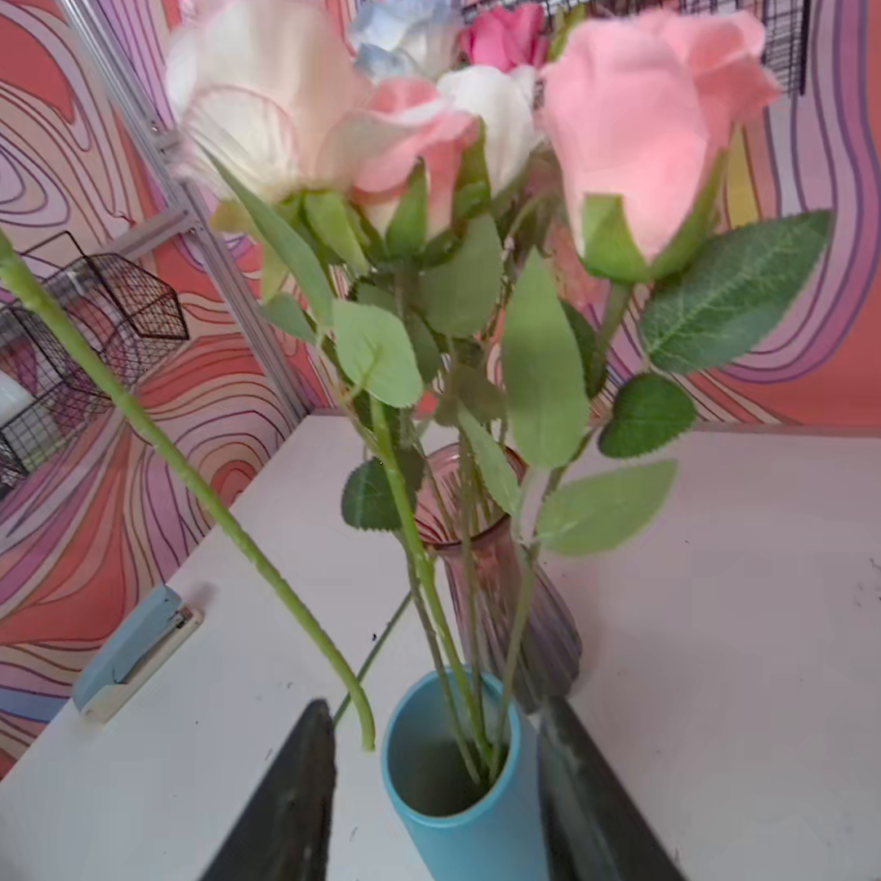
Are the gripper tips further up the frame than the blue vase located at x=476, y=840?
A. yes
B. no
A
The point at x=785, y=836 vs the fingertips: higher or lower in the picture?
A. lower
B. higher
A
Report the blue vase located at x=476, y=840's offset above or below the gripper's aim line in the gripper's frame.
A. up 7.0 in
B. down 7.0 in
B
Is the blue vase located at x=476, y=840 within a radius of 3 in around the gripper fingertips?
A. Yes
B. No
B
